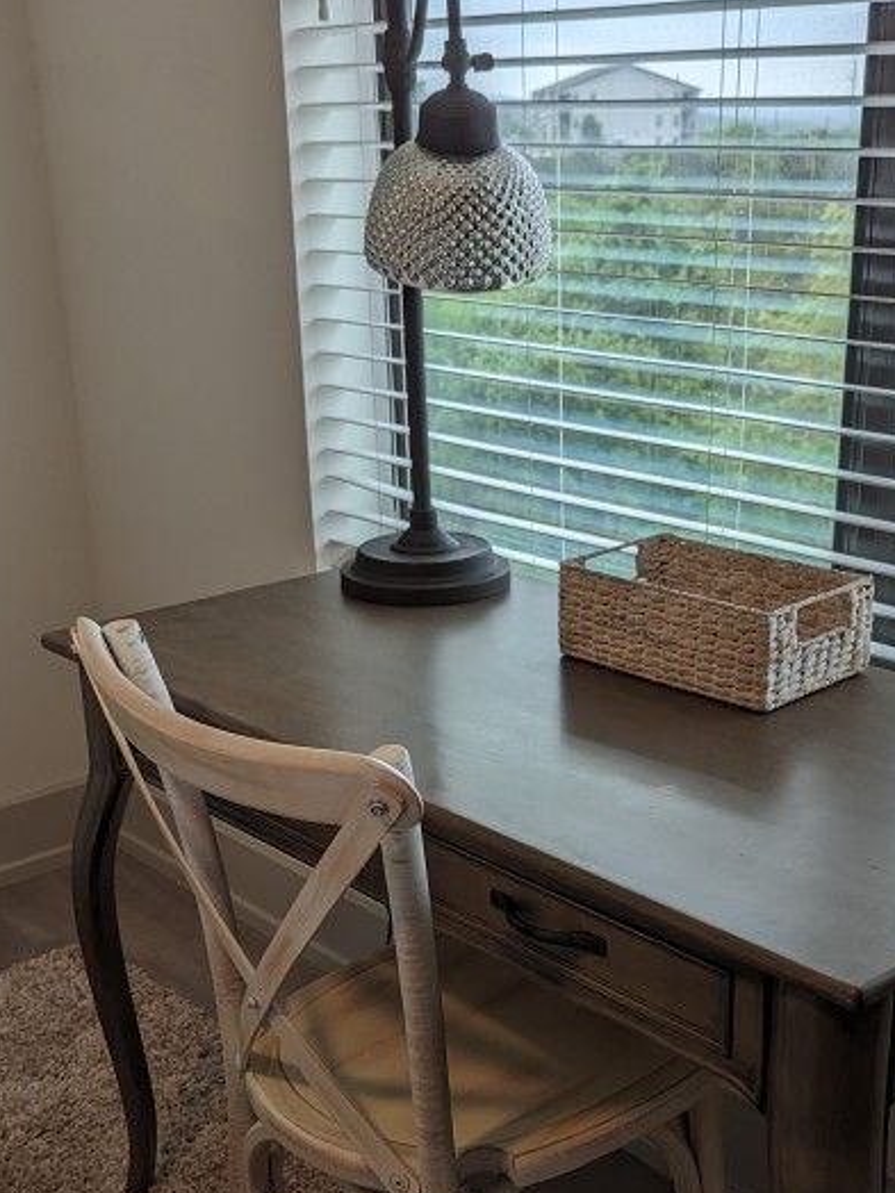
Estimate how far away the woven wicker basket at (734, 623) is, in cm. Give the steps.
Endpoints: (557, 591), (869, 656)
Physical size: about 31.0 cm
Size in pixels = sqrt((869 - 557)^2 + (656 - 591)^2) = 319 px
Focal length: about 1570 px
Depth = focal length * physical size / size in pixels = 1570 * 31.0 / 319 = 152.6 cm
